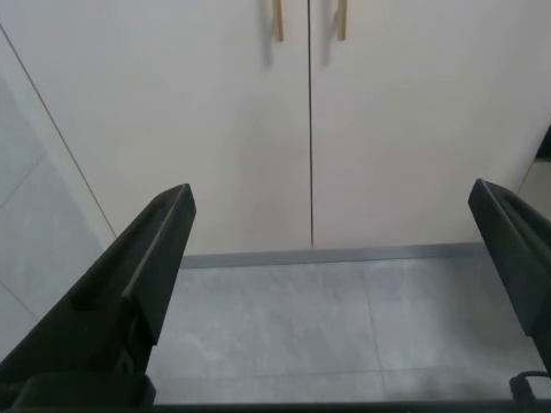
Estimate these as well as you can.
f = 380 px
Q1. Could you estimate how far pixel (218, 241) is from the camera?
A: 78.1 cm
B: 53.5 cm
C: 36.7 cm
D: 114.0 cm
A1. A

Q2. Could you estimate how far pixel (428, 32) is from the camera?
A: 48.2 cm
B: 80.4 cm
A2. A

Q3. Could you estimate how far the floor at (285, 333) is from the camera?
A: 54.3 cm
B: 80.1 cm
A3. B

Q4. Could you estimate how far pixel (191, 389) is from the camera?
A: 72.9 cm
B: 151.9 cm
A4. A

